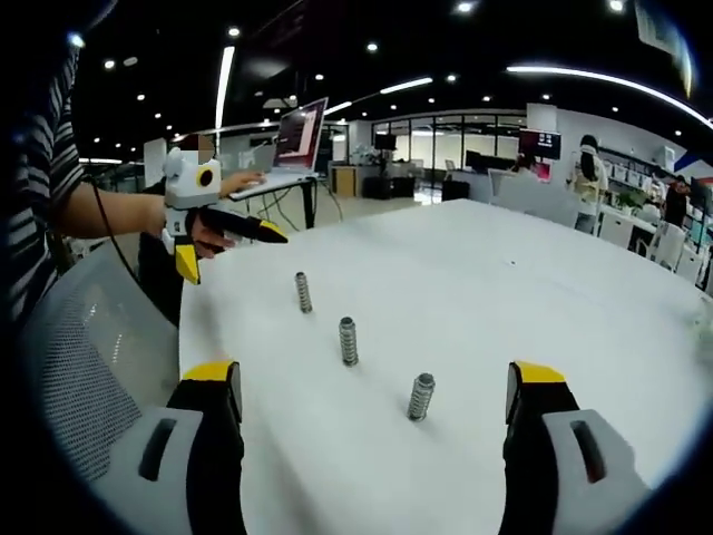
Question: Pixel 276,188 is how far from the camera?
[A] 0.588 metres
[B] 0.349 metres
Answer: A

Question: What's the depth of pixel 349,245 in this frame?
[A] 0.254 metres
[B] 0.548 metres
Answer: B

Question: Estimate the true distance between pixel 442,411 and pixel 429,224.
[A] 0.149 metres
[B] 0.593 metres
[C] 1.180 metres
[D] 0.298 metres
Answer: B

Question: Which is the more faraway one, pixel 433,222 or pixel 442,411?
[A] pixel 433,222
[B] pixel 442,411
Answer: A

Question: How far does pixel 419,144 lie from the point of view of this shot?
[A] 5.136 metres
[B] 7.232 metres
[C] 10.184 metres
[D] 3.647 metres
Answer: A

Question: What's the camera depth reading for pixel 429,224?
[A] 1.114 metres
[B] 0.429 metres
[C] 0.691 metres
Answer: C

